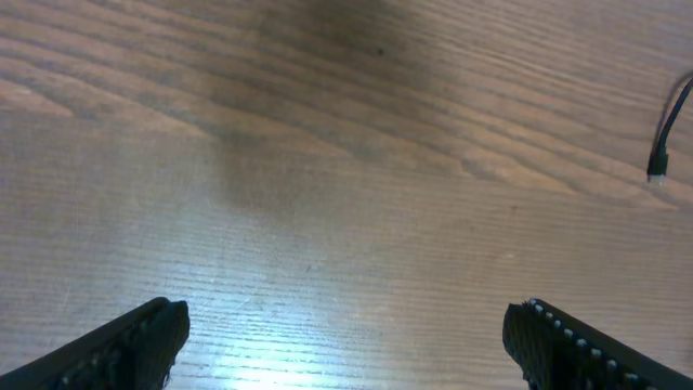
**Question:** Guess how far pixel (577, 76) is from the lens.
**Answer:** Maybe 0.269 metres.

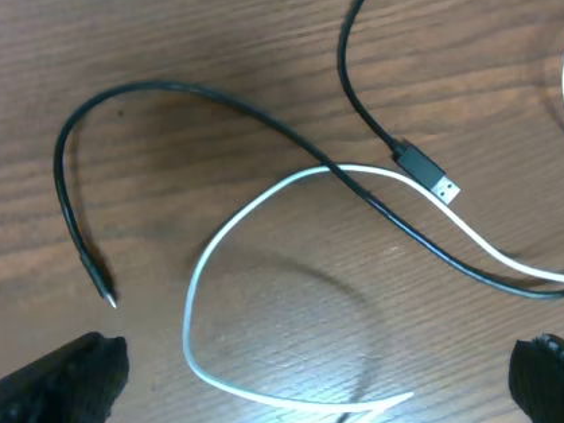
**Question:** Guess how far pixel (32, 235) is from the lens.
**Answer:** Maybe 0.243 metres.

